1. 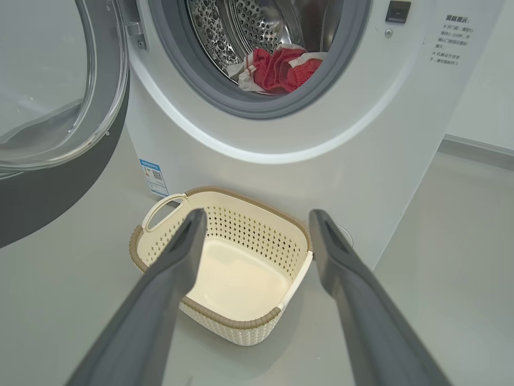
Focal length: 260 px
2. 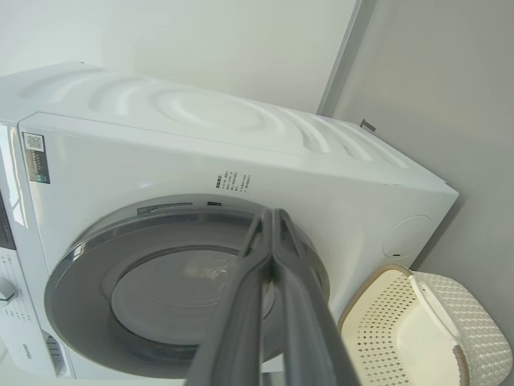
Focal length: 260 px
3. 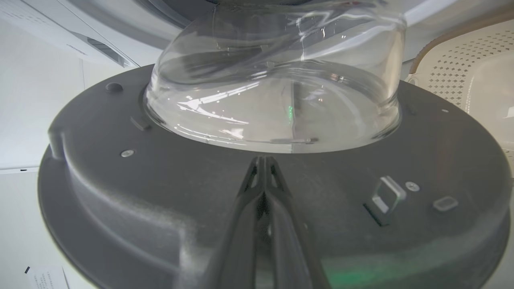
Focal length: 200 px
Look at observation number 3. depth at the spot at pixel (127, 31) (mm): 293
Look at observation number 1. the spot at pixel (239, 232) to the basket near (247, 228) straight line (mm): 27
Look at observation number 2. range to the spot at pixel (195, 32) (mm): 727
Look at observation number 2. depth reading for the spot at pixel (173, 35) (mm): 724
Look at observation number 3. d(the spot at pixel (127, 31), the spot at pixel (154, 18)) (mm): 49
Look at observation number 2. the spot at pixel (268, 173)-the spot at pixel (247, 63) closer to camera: spot at pixel (268, 173)
